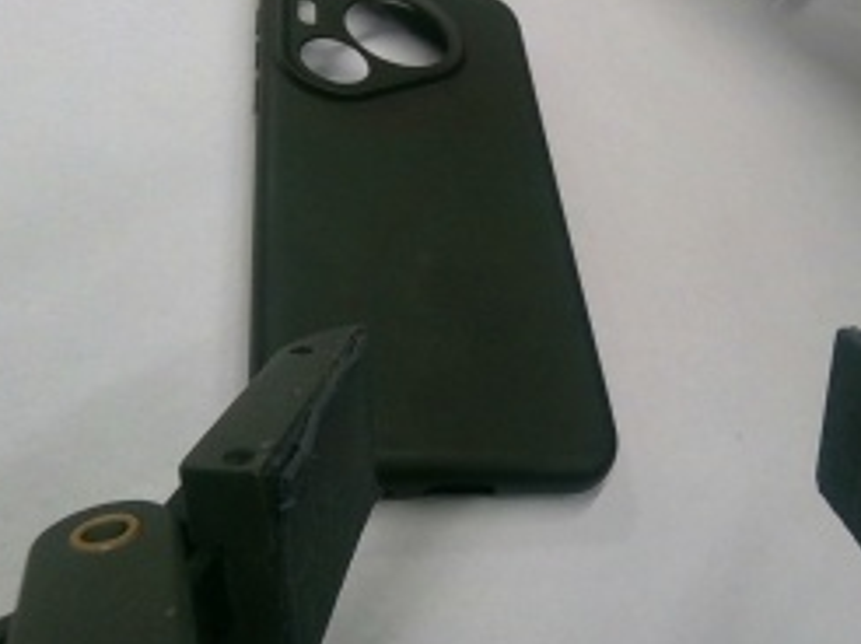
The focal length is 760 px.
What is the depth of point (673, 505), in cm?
17.9
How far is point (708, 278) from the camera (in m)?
0.225
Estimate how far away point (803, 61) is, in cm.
31.7
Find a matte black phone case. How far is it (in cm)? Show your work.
Location: (411, 229)
Edges: (257, 224), (565, 224)
Apparent size = 565 - 257 = 308 px
Actual size ≈ 7.6 cm
Distance = focal length · actual size / apparent size = 760 · 7.6 / 308 = 18.8 cm
